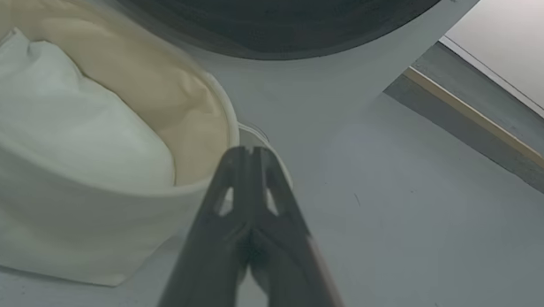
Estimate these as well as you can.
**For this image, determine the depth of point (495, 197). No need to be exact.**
134 cm

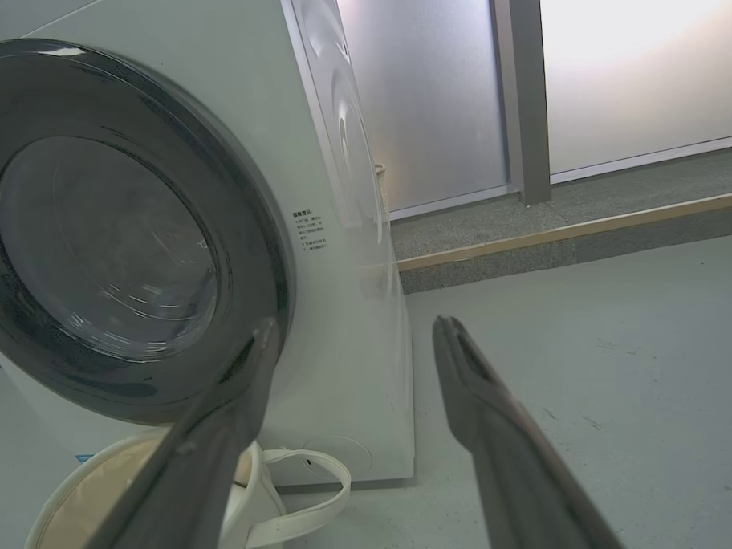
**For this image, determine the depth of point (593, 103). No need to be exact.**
124 cm

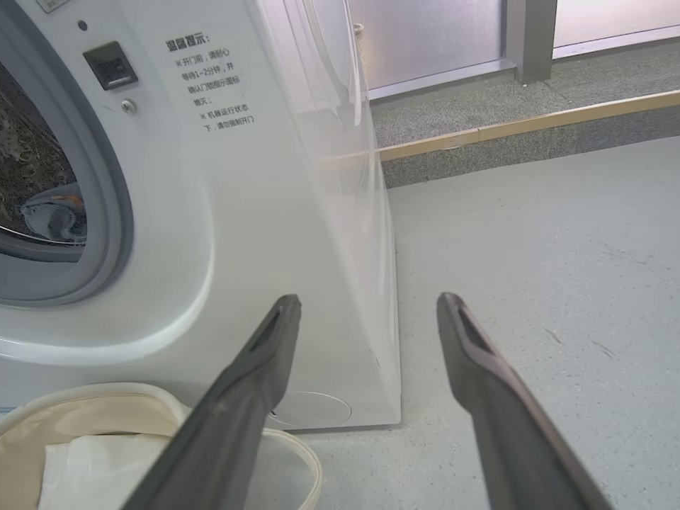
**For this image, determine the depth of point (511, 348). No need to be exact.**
52 cm

